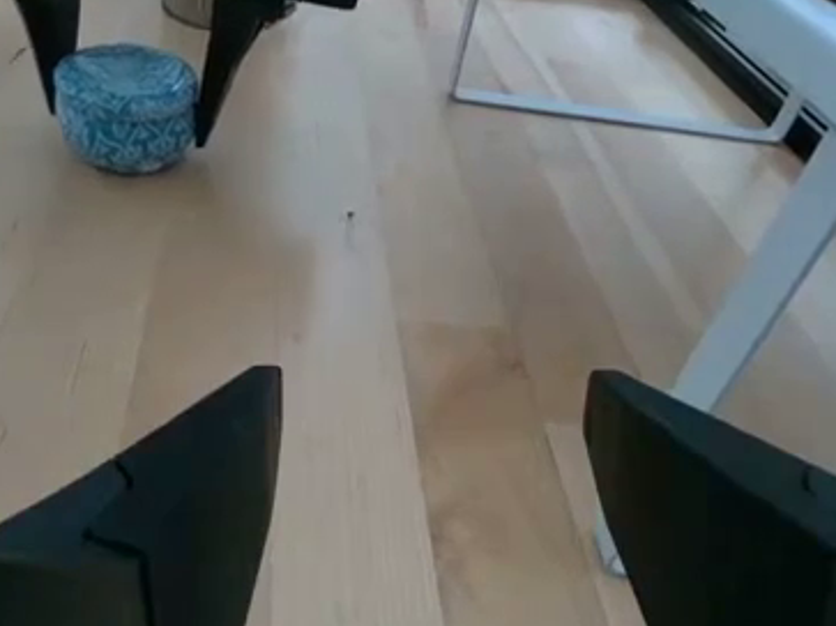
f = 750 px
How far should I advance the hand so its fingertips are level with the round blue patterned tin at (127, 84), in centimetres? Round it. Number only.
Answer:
23
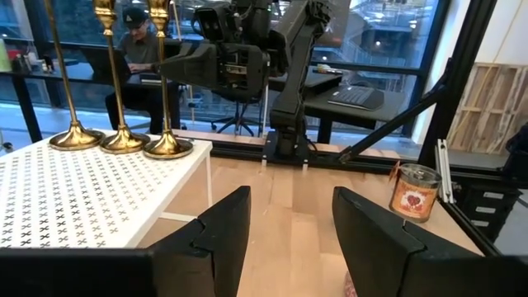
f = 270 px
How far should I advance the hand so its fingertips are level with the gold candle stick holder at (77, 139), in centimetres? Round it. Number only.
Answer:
25
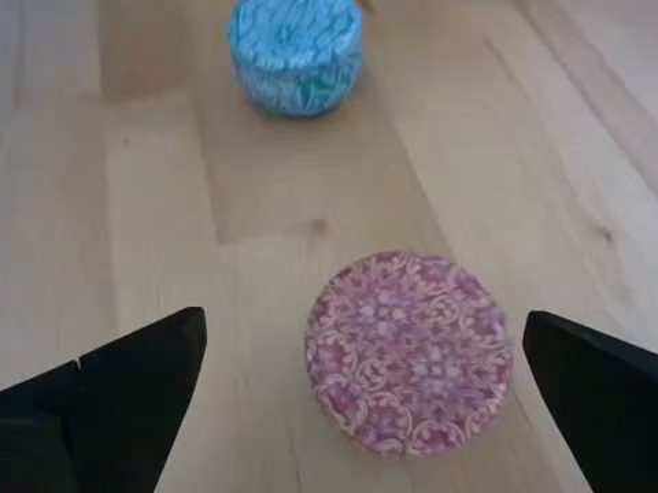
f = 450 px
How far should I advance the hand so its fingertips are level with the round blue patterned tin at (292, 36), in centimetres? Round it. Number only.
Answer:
12
